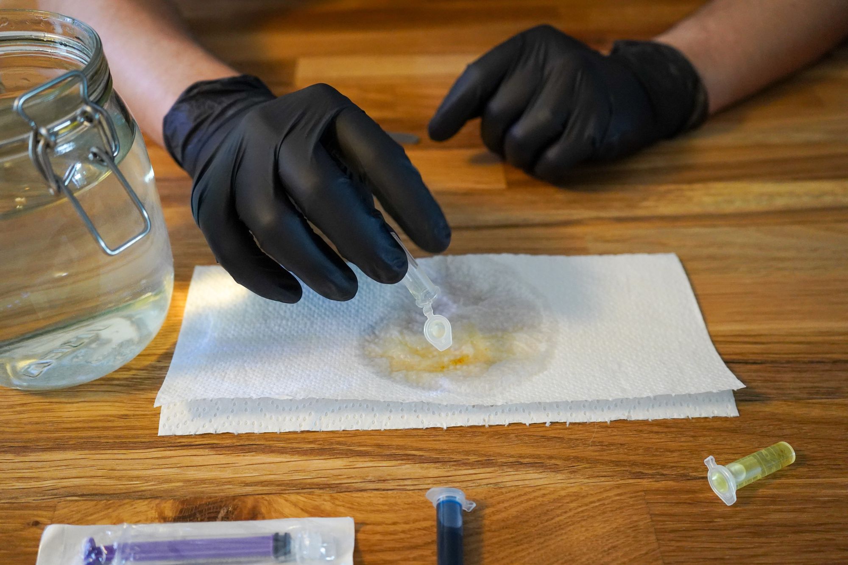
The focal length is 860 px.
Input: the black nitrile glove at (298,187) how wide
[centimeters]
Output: 8.9 centimeters
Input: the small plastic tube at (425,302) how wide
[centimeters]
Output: 1.0 centimeters
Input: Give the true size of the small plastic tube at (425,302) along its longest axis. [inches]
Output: 2.2 inches
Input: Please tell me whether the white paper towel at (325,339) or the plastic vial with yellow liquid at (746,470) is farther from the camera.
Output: the white paper towel
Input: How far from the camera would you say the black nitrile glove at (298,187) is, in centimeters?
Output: 35.1 centimeters
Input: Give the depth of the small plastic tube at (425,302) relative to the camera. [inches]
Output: 14.6 inches
